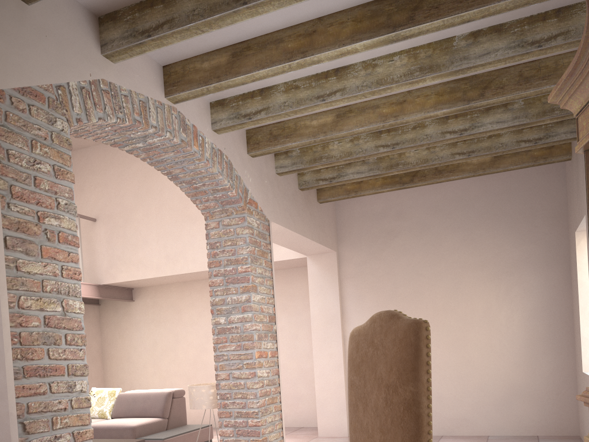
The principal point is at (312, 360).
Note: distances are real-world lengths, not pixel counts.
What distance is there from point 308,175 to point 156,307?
3962mm

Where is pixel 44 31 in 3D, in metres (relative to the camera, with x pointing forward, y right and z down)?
(2.41, -1.23, -1.51)

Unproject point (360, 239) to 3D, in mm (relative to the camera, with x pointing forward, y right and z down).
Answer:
(6239, 577, -1443)

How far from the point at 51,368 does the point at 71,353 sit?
0.13 meters

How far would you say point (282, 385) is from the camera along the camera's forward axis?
744 centimetres

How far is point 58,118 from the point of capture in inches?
97.1

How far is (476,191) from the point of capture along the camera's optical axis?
5.74 meters

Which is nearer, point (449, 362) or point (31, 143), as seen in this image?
point (31, 143)

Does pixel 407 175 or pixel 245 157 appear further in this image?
pixel 407 175

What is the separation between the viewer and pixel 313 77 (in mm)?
3442

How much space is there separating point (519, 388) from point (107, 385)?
634cm

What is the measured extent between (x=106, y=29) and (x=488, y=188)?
4.23 meters

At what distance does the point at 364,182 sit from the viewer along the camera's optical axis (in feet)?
18.2

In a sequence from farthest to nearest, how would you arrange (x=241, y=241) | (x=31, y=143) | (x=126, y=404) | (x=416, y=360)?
(x=126, y=404), (x=241, y=241), (x=31, y=143), (x=416, y=360)

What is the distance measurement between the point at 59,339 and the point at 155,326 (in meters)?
5.95

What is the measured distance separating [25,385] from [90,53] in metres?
1.74

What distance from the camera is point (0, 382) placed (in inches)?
84.6

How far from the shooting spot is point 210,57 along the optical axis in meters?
3.11

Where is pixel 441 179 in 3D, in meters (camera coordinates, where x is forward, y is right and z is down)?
(5.25, 1.30, -1.82)

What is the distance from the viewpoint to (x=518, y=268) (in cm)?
562

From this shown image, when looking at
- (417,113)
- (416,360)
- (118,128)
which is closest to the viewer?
(416,360)

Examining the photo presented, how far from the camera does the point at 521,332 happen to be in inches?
222

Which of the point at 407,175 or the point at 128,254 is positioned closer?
the point at 407,175
